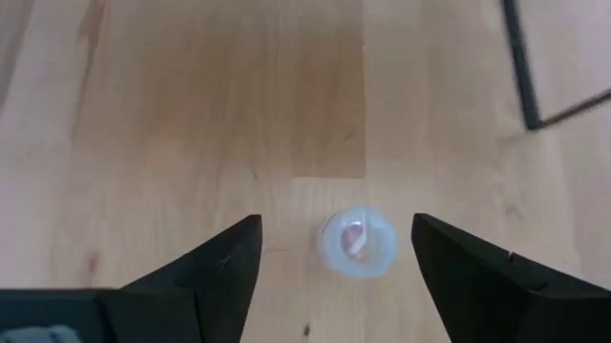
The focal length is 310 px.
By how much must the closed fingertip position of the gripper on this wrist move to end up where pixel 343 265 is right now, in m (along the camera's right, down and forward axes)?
(0.012, 0.037, 0.075)

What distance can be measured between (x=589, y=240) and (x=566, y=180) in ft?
0.132

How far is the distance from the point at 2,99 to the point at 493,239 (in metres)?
0.323

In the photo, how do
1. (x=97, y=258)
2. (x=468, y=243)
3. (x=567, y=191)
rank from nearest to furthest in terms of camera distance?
(x=468, y=243) → (x=97, y=258) → (x=567, y=191)

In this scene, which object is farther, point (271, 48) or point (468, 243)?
point (271, 48)

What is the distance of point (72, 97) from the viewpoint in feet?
0.648

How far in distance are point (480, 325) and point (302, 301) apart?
0.122 meters

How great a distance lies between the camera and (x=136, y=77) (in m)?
0.204

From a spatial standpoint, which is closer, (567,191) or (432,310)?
(432,310)

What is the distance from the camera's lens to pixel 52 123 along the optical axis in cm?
19.3

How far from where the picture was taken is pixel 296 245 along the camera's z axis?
0.186 m

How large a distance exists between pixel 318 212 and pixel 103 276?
0.128m

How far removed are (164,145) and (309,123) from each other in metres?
0.094

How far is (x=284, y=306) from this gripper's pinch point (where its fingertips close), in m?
0.092

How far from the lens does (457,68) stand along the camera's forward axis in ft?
0.730

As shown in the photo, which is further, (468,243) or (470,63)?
(470,63)

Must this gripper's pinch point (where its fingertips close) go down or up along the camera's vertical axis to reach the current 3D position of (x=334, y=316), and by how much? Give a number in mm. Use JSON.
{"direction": "down", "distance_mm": 65}

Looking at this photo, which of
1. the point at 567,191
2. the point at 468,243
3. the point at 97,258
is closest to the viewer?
the point at 468,243

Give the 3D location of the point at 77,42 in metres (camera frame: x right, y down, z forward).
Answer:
(-0.155, -0.088, 0.207)

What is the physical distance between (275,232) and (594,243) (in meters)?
0.204

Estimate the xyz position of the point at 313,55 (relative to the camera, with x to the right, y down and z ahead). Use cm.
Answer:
(0.5, -8.2, 21.7)

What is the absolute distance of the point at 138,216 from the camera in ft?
0.601

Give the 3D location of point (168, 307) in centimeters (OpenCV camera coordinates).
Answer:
(-2.2, 2.2, 4.9)

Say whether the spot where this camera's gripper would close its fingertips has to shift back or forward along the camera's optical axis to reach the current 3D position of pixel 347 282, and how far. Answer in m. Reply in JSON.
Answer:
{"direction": "forward", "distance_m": 0.073}

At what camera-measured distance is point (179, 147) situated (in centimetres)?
19.5

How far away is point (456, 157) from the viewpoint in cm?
20.6

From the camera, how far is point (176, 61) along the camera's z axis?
0.209 m
